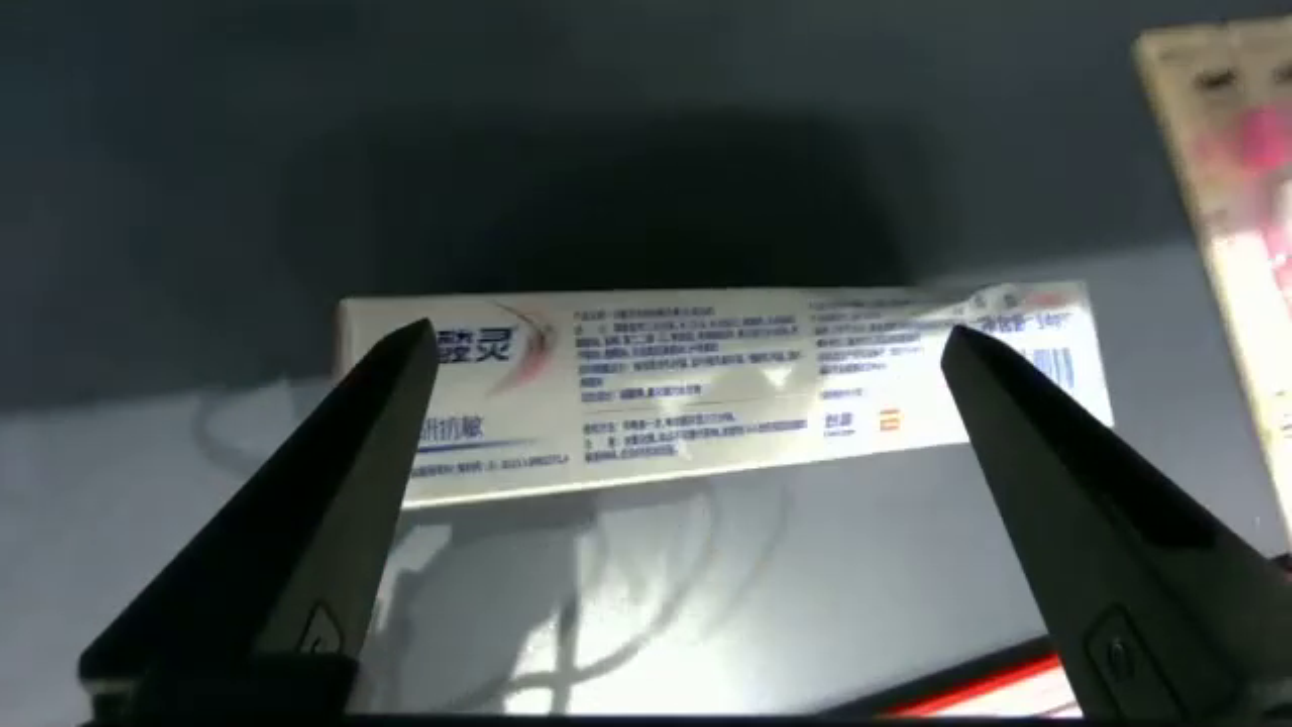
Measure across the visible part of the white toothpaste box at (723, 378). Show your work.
Actual size ≈ 4.1 cm
Edges: (721, 289), (727, 471)
Size in the image = √((727 − 721)² + (471 − 289)²) = 182 px
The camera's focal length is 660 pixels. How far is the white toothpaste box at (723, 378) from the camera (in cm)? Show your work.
Depth = focal length × actual size / size in the image = 660 × 4.1 / 182 = 14.9 cm
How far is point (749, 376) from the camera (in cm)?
14.8
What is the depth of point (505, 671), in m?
0.184
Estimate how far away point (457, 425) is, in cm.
13.4
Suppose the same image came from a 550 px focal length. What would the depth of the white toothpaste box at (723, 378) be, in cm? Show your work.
Depth = focal length × actual size / size in the image = 550 × 4.1 / 182 = 12.4 cm
